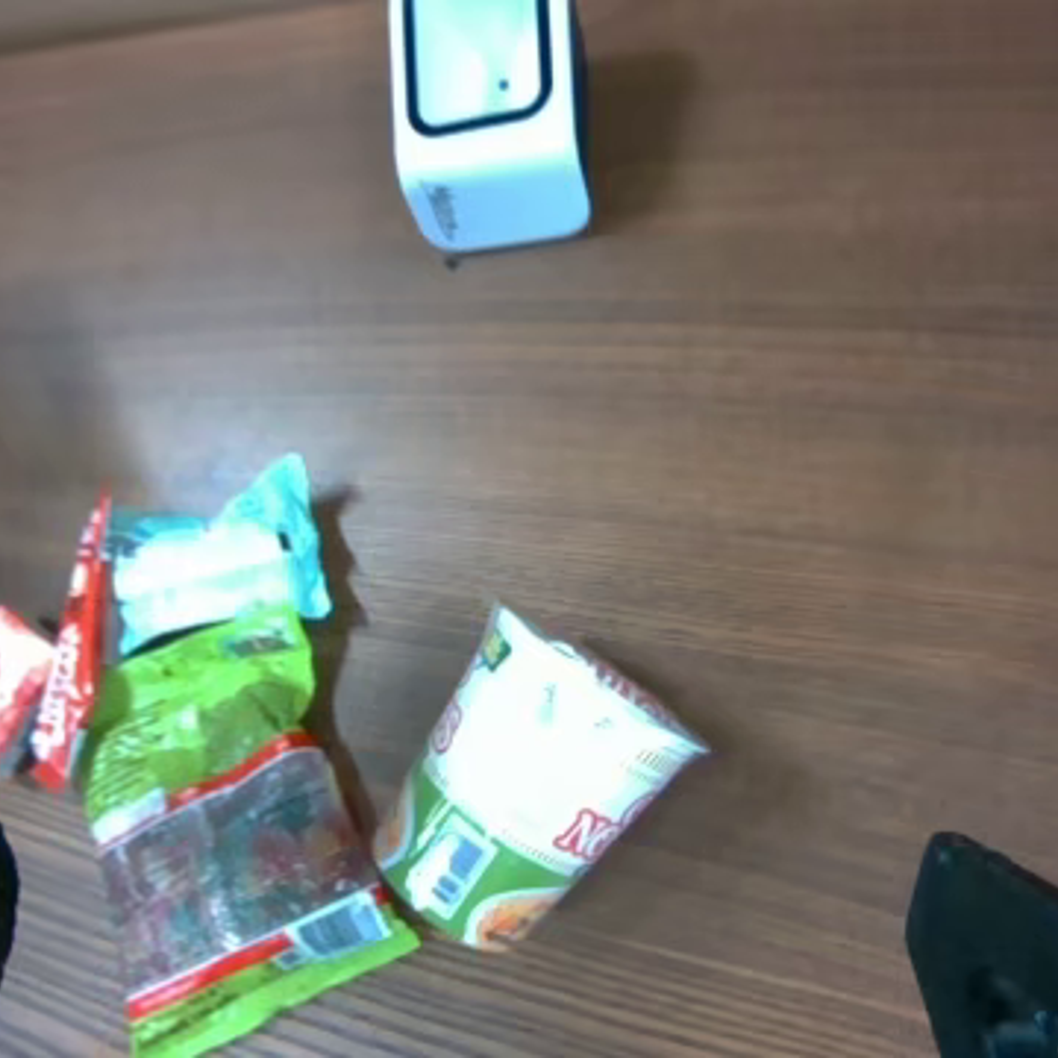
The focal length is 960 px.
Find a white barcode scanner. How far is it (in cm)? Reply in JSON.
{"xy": [486, 54], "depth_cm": 44.3}
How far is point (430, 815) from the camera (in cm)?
34.1
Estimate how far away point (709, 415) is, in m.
0.428
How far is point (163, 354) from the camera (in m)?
0.555
